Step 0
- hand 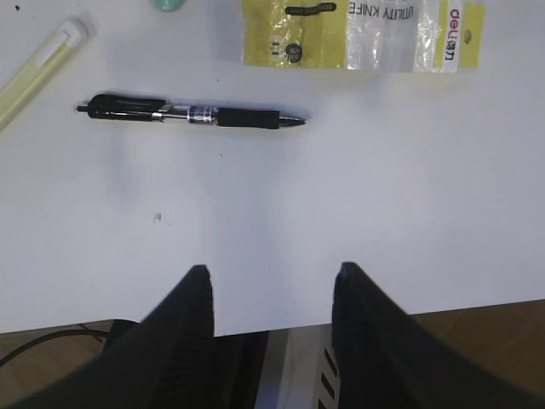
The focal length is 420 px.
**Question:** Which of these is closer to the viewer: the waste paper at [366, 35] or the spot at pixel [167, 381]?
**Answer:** spot at pixel [167, 381]

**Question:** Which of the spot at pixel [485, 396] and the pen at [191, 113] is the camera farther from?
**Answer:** pen at [191, 113]

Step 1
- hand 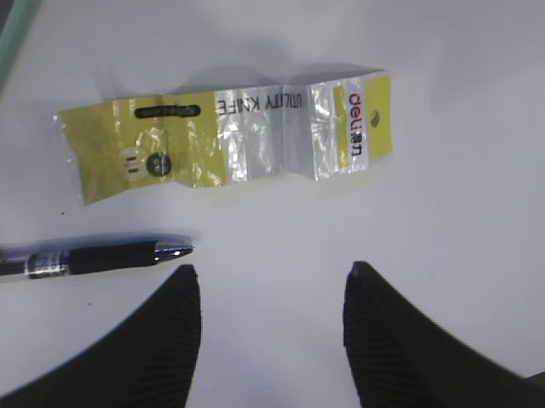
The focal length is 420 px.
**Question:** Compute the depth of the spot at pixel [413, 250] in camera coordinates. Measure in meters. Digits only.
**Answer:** 0.207

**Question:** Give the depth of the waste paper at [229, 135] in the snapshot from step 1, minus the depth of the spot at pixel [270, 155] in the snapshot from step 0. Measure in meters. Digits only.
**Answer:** -0.098

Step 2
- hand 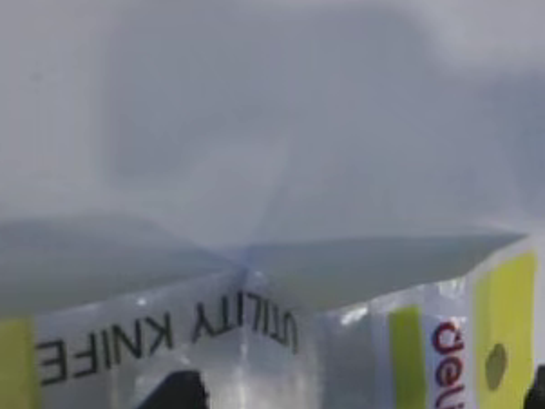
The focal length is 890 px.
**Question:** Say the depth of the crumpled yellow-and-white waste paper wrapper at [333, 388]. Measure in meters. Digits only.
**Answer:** 0.121

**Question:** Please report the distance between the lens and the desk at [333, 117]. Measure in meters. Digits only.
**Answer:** 0.131

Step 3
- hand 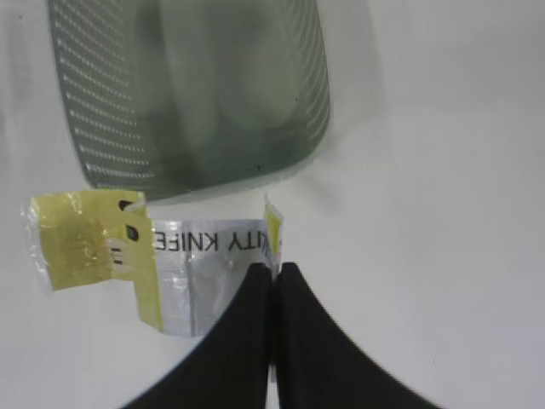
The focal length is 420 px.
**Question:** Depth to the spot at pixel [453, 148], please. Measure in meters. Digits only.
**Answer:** 0.308

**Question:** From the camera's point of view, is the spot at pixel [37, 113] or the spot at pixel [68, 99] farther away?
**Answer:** spot at pixel [37, 113]

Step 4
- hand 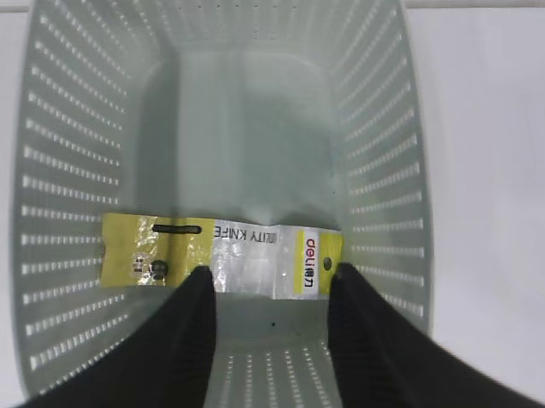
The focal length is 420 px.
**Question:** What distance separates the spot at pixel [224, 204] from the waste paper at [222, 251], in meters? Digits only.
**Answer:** 0.032

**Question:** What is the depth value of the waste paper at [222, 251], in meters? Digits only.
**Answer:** 0.227

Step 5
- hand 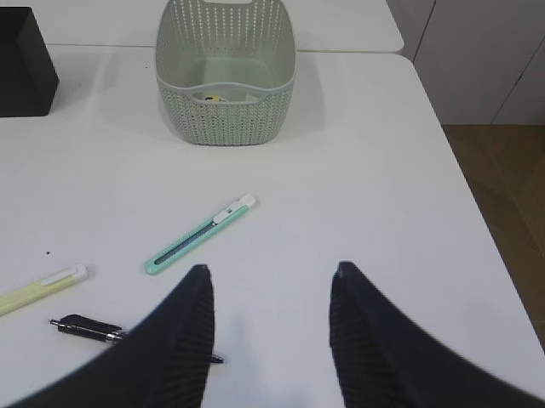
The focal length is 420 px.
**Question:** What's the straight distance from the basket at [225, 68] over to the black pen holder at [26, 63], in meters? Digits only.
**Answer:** 0.244

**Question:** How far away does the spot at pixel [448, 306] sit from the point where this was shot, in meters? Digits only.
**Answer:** 0.382

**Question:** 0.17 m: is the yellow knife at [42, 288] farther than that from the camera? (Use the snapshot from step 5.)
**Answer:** Yes.

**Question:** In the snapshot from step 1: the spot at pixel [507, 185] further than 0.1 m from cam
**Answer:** Yes.

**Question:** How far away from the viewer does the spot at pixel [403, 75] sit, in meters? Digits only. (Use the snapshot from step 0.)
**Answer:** 0.247

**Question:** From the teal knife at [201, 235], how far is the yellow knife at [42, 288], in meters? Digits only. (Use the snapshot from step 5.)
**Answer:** 0.140

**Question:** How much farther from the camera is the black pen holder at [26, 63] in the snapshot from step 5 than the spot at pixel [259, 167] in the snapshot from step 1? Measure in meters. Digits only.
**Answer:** 0.274

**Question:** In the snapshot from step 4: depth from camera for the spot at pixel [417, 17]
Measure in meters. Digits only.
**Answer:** 0.264

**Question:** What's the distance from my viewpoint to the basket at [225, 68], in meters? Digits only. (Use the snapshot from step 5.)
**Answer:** 0.594

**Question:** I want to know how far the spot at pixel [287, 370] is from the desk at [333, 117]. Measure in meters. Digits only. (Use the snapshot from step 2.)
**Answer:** 0.038

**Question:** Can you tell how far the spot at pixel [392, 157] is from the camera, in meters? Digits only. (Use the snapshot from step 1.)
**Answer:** 0.193

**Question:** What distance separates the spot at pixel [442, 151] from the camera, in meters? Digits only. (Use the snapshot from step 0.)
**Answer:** 0.255

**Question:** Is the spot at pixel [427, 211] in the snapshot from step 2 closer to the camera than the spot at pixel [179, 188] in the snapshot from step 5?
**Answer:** Yes.

